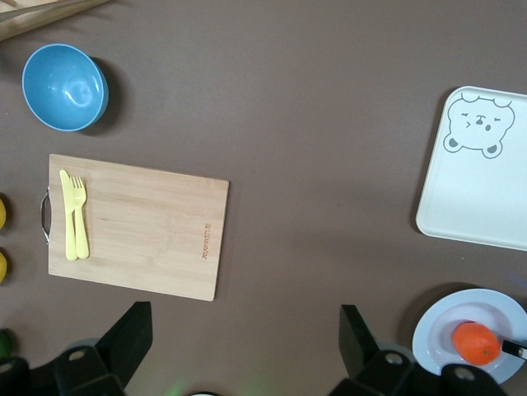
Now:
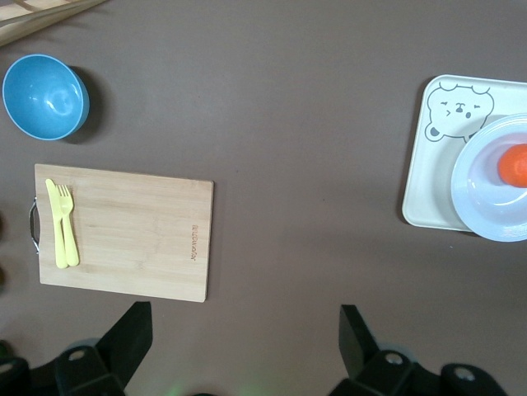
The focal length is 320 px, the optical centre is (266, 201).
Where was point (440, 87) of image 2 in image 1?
[461, 98]
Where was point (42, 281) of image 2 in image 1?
[50, 272]
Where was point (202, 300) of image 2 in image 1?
[211, 299]
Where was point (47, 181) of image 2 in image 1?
[61, 171]
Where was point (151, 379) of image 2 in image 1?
[154, 375]
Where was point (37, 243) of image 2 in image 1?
[47, 234]
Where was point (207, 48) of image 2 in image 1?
[230, 46]
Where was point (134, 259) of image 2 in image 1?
[145, 255]
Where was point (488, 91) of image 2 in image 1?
[510, 105]
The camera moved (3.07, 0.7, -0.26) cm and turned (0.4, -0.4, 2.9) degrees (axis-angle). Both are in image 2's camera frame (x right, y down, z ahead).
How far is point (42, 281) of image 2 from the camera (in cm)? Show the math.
In image 1: (50, 272)
Lens distortion: small
With the camera's turn undone = (50, 272) rotated by (-0.4, 0.4, -2.9) degrees = (57, 285)
Disparity in x = 57 - 42 = 15 px
Pixels from centre = 57 - 266 = -209 px
Depth = (focal length * move right - pixels from centre * move ahead) / disparity = (320 * 3.07 - (-209) * (-0.26)) / 15 = (982.4 - 54.34) / 15 = 928.06 / 15 = 61.9 cm
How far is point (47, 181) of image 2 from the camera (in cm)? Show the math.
In image 1: (61, 171)
Lens distortion: small
With the camera's turn undone = (61, 171) rotated by (-0.4, 0.4, -2.9) degrees = (63, 184)
Disparity in x = 63 - 47 = 16 px
Pixels from centre = 63 - 266 = -203 px
Depth = (focal length * move right - pixels from centre * move ahead) / disparity = (320 * 3.07 - (-203) * (-0.26)) / 16 = (982.4 - 52.78) / 16 = 929.62 / 16 = 58.1 cm
